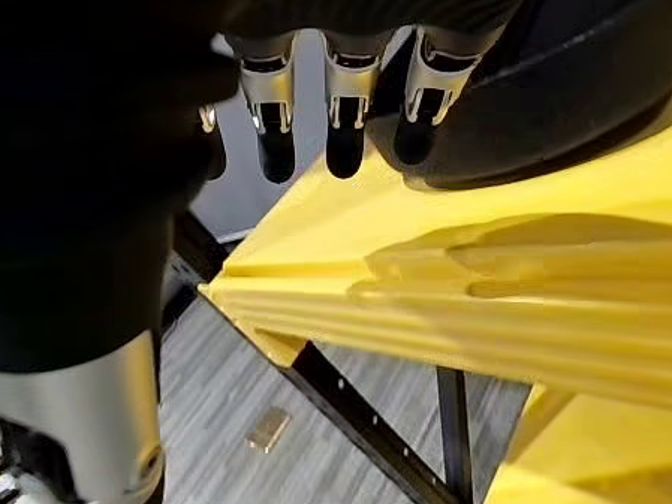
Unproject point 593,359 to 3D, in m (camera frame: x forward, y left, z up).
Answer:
(0.153, -0.083, -0.035)

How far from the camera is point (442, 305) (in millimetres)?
186

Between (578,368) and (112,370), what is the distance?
14.6cm

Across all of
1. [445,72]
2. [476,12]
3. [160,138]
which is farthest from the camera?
[445,72]

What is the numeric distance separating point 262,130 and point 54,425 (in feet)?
0.373

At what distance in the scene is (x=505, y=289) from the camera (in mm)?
168

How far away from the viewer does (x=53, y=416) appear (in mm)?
71

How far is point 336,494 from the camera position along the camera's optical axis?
0.879m

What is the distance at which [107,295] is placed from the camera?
0.062 metres

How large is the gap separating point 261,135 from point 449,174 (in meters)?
0.110

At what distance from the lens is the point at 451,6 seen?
0.265 ft

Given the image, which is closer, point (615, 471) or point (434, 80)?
point (434, 80)

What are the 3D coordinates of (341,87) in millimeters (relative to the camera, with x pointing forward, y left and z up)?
(148, -2, 51)

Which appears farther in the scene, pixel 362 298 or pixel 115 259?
pixel 362 298

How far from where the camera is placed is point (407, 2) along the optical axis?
0.257ft

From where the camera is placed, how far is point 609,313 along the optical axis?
13.9 centimetres

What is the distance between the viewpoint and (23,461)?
0.250 feet

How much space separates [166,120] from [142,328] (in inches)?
1.24

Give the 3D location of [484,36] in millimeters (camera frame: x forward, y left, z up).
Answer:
(95, -29, 43)

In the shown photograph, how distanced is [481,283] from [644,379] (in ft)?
0.188

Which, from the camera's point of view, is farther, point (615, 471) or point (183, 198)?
point (615, 471)

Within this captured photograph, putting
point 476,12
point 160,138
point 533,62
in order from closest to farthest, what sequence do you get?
1. point 160,138
2. point 476,12
3. point 533,62

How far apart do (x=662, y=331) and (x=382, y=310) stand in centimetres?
10.7
